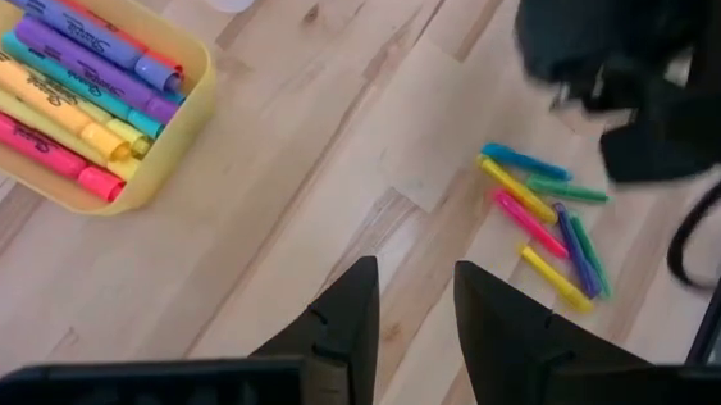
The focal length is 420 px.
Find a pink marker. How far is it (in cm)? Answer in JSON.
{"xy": [515, 212], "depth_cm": 35.1}
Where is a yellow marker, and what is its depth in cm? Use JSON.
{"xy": [541, 209], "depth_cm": 35.4}
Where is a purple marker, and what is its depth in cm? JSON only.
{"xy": [37, 35], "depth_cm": 27.0}
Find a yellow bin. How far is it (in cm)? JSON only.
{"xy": [168, 40], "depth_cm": 26.9}
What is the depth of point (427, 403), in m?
0.33
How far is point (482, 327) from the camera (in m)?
0.08
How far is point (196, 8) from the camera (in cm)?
32.4
